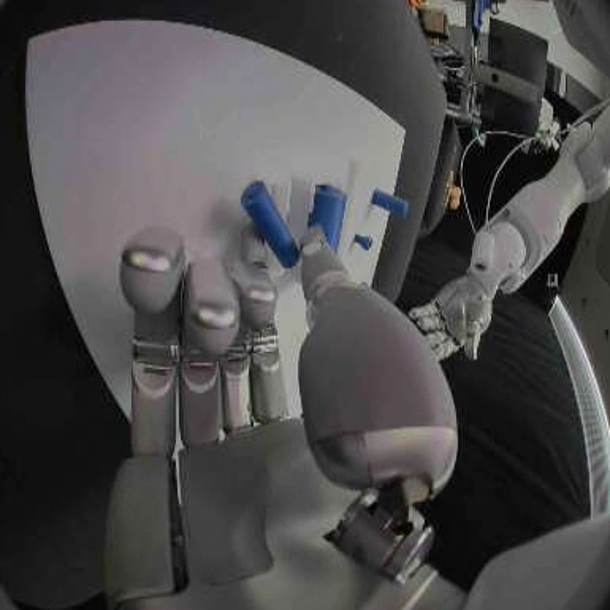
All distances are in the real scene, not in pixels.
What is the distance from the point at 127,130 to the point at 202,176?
42 millimetres

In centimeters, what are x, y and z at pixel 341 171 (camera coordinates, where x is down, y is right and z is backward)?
(-9.6, 3.5, -17.7)

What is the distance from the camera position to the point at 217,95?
80mm

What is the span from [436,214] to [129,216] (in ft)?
5.168

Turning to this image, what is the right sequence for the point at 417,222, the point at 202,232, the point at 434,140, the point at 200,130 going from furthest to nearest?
the point at 417,222 → the point at 434,140 → the point at 202,232 → the point at 200,130

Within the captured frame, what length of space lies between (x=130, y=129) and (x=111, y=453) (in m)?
0.169

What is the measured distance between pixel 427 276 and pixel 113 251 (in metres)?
2.244

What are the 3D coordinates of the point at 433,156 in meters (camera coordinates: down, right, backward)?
(-0.323, 0.362, -0.476)

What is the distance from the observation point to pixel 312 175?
15.3 cm

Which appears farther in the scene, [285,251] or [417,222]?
[417,222]

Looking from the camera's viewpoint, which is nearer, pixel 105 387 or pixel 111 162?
pixel 111 162

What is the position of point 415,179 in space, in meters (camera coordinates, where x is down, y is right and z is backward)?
(-0.215, 0.246, -0.401)

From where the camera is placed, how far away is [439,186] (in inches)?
44.48

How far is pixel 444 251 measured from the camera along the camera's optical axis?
2.463 meters

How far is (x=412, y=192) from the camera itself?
415 mm

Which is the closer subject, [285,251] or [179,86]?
[179,86]

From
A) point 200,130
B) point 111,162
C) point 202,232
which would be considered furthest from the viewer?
point 202,232

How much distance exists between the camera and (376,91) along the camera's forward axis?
0.588ft

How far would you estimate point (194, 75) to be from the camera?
0.067m

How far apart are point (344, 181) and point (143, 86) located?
170mm

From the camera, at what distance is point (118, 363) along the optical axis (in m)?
0.088

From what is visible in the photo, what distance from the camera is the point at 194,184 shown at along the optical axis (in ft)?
0.299

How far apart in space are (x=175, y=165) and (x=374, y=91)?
8.36 inches
